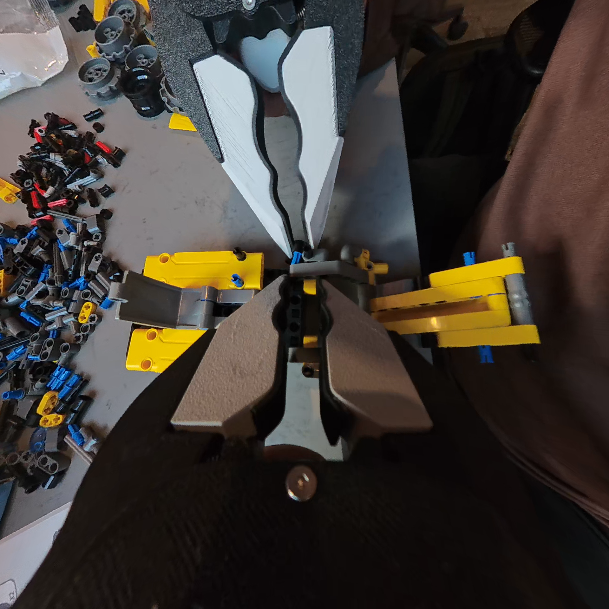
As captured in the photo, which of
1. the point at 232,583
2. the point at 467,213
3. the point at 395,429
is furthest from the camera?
the point at 467,213

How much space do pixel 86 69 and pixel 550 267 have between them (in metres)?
0.412

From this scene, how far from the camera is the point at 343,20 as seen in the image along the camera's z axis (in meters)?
0.108

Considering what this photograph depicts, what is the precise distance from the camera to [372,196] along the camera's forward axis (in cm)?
19.0

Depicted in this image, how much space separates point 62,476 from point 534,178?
1.209 feet

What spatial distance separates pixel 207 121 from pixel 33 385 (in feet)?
0.653

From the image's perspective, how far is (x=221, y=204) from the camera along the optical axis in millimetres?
200

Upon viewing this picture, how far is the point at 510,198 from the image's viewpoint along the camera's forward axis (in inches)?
7.48

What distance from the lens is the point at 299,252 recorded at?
15.6 cm

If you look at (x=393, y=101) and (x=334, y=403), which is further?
(x=393, y=101)

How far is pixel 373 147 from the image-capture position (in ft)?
0.654

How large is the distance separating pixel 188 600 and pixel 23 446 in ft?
0.721

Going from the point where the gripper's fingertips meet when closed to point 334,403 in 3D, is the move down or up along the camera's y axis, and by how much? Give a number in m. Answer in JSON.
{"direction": "down", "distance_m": 0.042}

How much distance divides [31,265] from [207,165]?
0.149m

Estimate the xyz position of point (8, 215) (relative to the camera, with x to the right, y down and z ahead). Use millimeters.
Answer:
(-249, -75, 215)

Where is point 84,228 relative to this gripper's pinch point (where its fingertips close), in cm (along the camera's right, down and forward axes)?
(-17.3, -4.5, 4.9)

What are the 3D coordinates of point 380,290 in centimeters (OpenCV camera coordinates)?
(4.6, -0.9, 15.4)

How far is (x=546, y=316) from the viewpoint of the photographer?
0.173 m

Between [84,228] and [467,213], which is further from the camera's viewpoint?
[467,213]

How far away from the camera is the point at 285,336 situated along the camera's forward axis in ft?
0.461

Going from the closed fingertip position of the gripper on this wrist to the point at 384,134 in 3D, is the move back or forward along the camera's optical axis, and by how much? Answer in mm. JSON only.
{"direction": "forward", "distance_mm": 49}

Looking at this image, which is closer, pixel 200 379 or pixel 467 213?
pixel 200 379

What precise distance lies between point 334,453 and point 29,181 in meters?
0.324

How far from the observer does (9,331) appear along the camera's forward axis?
18.2 centimetres

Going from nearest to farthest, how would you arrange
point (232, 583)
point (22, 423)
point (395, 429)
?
point (232, 583) → point (395, 429) → point (22, 423)

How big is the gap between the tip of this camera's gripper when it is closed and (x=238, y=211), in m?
0.088

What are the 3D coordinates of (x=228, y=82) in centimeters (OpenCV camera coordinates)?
(-3.5, -10.4, 12.0)
